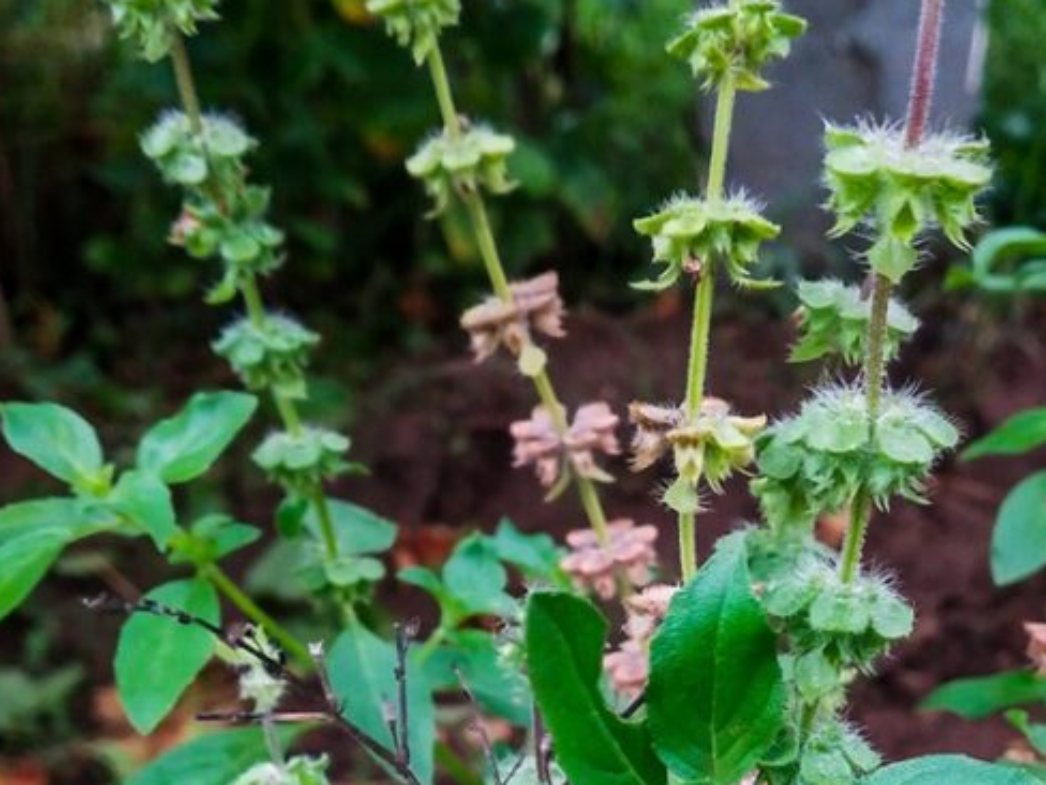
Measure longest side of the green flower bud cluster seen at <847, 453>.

close to 0.026 metres

